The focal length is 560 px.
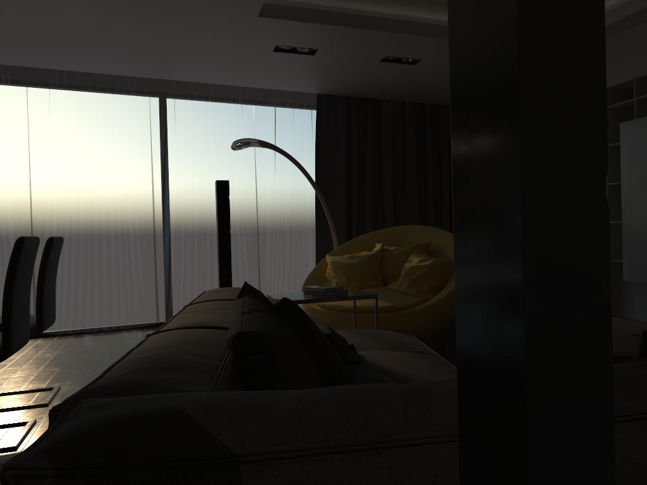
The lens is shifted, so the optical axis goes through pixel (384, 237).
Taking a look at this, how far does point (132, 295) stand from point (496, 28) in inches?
240

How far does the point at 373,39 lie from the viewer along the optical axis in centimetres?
449

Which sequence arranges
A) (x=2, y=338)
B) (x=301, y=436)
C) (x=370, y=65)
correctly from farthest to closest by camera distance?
1. (x=370, y=65)
2. (x=2, y=338)
3. (x=301, y=436)

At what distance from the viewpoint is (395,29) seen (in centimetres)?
435

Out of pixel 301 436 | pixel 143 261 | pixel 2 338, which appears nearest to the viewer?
pixel 301 436

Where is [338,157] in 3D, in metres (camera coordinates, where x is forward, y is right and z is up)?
(6.40, -0.52, 0.92)

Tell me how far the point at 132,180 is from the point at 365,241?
2.52 meters

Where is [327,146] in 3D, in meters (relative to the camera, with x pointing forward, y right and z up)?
(6.40, -0.66, 1.04)

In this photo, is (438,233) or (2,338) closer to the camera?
(2,338)

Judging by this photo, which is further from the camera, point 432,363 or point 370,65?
point 370,65

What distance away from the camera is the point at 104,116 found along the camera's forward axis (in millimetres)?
5620

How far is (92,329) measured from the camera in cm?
558

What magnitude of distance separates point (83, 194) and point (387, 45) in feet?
11.2

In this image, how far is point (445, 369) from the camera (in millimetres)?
2129

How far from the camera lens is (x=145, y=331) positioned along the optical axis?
18.3 ft

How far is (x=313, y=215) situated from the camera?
6.62 metres

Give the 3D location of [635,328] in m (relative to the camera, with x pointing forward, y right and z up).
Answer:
(2.77, 1.25, -0.45)

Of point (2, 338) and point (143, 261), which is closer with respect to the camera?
point (2, 338)

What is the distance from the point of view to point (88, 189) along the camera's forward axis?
5.60 meters

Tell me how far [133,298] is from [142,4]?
3.18m

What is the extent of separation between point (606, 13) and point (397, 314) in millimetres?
2845

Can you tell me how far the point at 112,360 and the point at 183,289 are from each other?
178 cm

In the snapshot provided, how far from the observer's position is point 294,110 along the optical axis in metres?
6.59
